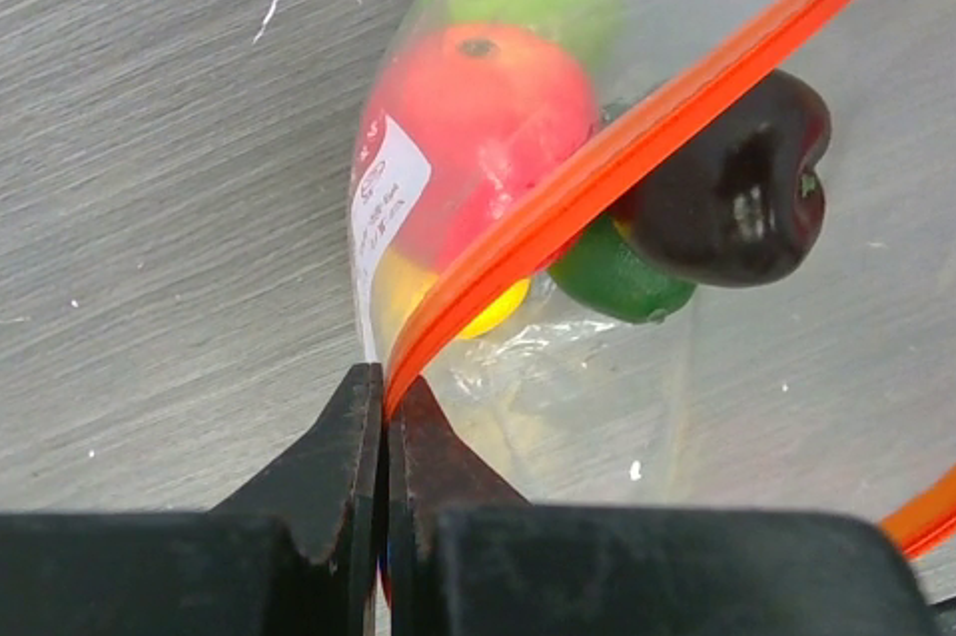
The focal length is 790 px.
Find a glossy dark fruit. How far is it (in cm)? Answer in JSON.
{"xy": [735, 176], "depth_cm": 20.5}
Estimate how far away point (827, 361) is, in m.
0.361
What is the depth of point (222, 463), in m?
0.372
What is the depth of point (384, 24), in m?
0.348
